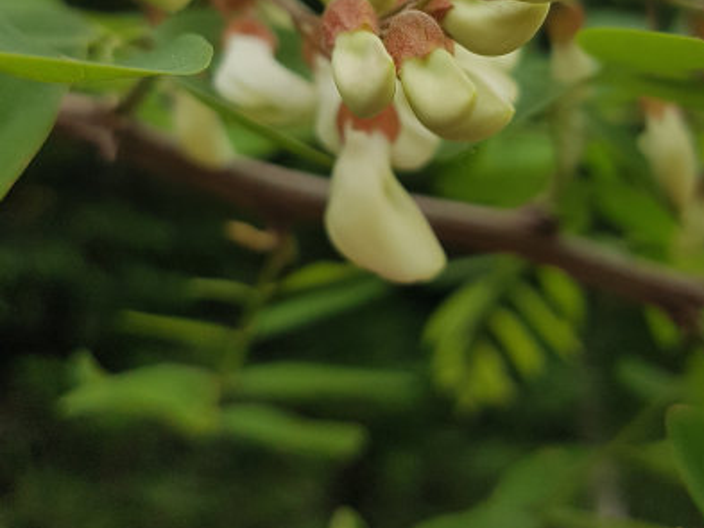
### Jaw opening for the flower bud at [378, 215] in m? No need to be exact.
0.01 m

